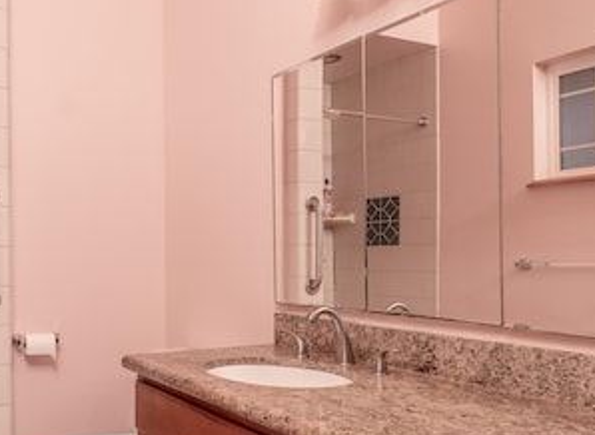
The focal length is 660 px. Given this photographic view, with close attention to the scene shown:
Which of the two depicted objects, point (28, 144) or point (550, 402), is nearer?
point (550, 402)

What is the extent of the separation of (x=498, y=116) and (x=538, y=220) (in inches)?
9.8

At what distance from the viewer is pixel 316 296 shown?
6.32 ft

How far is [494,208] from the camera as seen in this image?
1458 millimetres

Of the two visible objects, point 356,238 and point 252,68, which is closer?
point 356,238

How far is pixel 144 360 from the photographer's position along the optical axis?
1.67 meters

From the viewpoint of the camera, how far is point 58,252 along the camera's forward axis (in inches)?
101

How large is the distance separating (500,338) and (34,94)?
199 centimetres

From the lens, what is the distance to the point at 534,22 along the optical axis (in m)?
1.40

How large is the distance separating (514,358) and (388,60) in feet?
2.63

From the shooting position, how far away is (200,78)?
8.47 ft

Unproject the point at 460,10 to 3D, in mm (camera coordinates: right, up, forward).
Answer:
(352, 453, 1537)

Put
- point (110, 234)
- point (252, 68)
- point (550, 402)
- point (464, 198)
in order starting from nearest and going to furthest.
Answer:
1. point (550, 402)
2. point (464, 198)
3. point (252, 68)
4. point (110, 234)

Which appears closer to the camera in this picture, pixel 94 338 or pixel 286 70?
pixel 286 70

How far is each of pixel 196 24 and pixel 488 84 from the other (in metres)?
1.46

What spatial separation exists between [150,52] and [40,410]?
1.57m

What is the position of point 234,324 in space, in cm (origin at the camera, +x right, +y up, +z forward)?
(-23, -38, 233)

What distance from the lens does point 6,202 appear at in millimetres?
2411

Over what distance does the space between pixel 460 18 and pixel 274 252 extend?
0.91m

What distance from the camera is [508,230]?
1.43 metres

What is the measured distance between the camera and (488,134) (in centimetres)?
149

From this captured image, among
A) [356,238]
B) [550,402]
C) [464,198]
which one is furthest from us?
[356,238]

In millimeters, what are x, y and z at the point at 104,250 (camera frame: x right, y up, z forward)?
(-810, -139, 2679)
